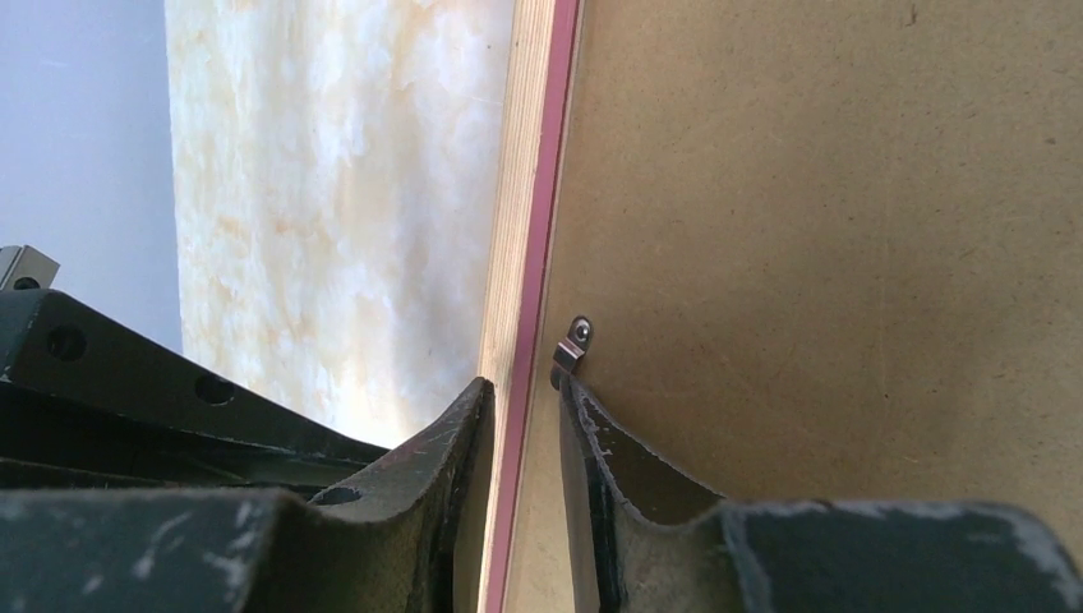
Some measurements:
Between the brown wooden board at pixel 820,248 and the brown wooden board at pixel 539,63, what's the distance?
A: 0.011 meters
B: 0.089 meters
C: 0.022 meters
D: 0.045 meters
B
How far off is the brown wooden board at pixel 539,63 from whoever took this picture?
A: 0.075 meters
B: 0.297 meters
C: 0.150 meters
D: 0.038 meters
C
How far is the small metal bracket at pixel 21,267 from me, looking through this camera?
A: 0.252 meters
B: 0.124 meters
B
